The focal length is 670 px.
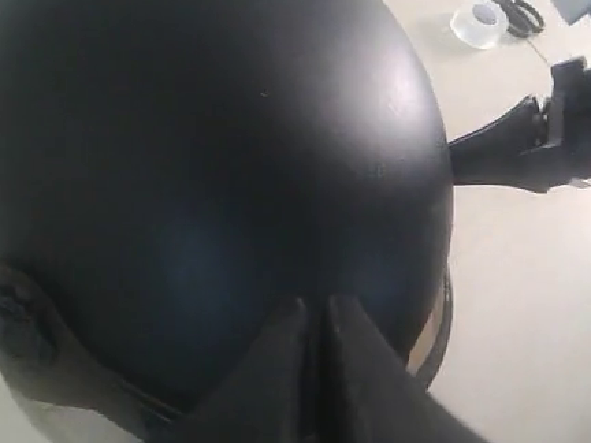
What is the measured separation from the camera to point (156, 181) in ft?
0.68

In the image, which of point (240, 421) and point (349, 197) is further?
point (349, 197)

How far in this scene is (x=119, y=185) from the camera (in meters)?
0.21

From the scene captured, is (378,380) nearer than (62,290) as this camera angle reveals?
Yes

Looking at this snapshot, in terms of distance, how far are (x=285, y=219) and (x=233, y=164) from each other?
24 millimetres

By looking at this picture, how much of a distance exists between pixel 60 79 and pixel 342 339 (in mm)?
148

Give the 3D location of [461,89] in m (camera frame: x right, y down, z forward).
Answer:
(0.214, -0.170, 0.852)

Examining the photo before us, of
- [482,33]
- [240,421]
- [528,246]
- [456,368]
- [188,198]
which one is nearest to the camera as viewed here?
[240,421]

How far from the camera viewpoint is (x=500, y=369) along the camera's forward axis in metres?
0.66

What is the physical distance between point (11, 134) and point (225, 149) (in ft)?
0.21

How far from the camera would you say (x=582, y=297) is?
0.73 m

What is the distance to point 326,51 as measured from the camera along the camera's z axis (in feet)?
0.76

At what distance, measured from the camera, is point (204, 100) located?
210mm

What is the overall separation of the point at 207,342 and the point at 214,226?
0.04 m

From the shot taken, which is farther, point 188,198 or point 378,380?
point 188,198

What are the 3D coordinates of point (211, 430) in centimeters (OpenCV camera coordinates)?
(-0.9, 2.2, 7.4)

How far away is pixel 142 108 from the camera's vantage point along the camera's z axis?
0.681 ft

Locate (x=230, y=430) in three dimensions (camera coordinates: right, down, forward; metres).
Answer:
(-0.007, 0.022, 0.074)

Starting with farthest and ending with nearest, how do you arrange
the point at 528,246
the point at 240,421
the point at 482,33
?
1. the point at 482,33
2. the point at 528,246
3. the point at 240,421

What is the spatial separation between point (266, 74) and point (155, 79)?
0.04m

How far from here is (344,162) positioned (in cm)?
22.4

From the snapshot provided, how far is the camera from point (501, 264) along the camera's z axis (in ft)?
2.38
